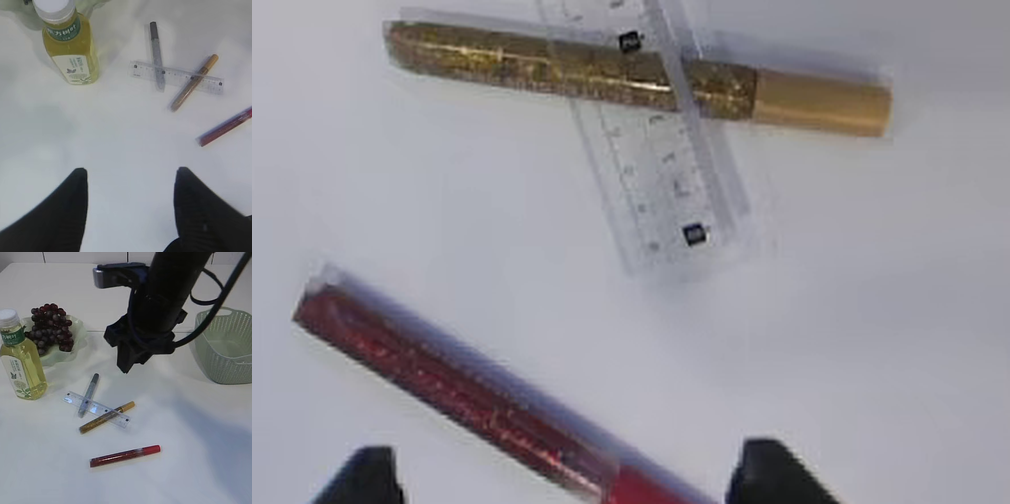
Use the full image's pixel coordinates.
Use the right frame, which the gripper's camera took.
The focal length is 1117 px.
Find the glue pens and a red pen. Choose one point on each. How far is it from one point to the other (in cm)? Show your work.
Glue pens: pixel (634, 78), depth ~ 28.3 cm
Red pen: pixel (508, 416), depth ~ 29.6 cm
Offset across the image ~ 9.3 cm
Depth offset = 29.6 - 28.3 = 1.3 cm
Straight-line distance = sqrt(offset across the image**2 + depth offset**2) = sqrt(9.3**2 + 1.3**2) = 9.4 cm
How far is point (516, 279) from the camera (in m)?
0.30
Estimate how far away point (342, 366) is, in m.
0.32
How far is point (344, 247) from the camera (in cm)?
31.2
